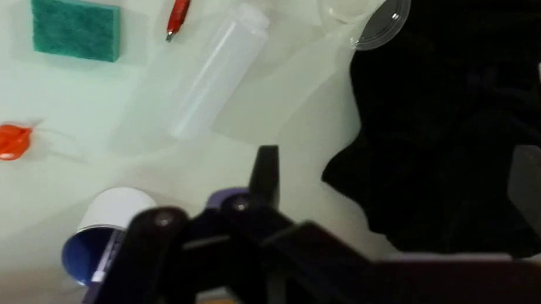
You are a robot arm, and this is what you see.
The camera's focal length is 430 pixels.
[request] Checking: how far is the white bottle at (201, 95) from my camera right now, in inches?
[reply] About 19.5 inches.
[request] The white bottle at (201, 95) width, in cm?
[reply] Something like 4.7 centimetres.
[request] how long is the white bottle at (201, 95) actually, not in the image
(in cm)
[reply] It's about 18.1 centimetres long.
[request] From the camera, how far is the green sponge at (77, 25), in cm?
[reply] I'd estimate 44.9 centimetres.
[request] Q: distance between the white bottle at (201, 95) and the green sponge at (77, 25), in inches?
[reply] I get 5.7 inches.
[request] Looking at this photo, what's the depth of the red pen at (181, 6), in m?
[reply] Estimated at 0.468 metres.
